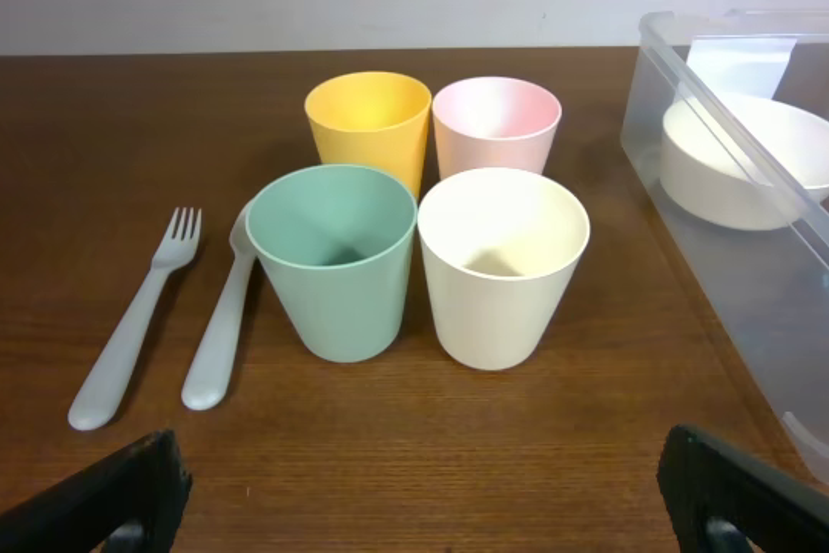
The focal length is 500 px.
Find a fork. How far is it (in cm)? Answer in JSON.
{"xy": [105, 386], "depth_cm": 25.3}
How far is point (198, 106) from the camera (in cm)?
48.0
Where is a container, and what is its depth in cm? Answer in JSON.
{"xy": [806, 278], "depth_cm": 20.9}
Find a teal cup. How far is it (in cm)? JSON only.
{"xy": [332, 214], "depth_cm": 27.0}
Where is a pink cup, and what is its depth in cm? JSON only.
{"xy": [496, 112], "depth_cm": 33.1}
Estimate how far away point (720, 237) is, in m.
0.271
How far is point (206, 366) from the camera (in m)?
0.262
